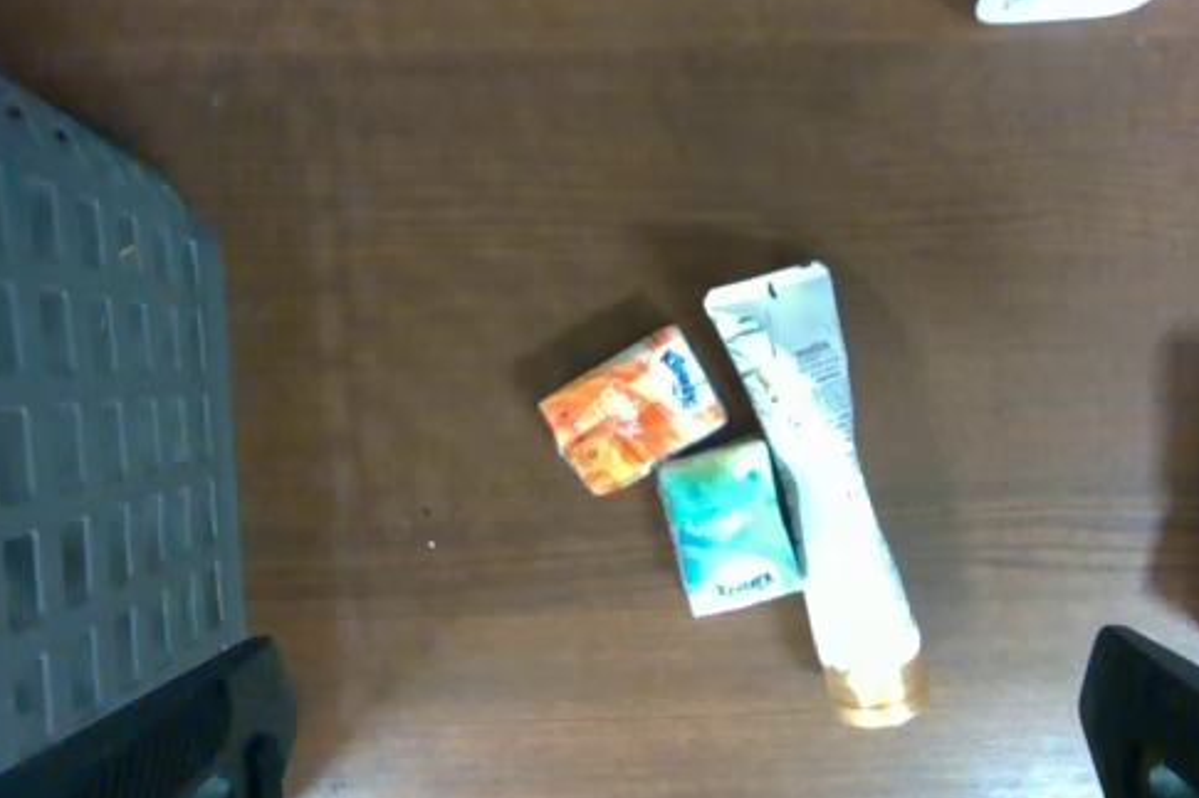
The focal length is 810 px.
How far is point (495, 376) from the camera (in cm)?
39.5
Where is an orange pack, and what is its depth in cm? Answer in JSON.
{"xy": [639, 406], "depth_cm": 37.3}
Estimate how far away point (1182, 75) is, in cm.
40.3
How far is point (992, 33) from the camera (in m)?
0.399
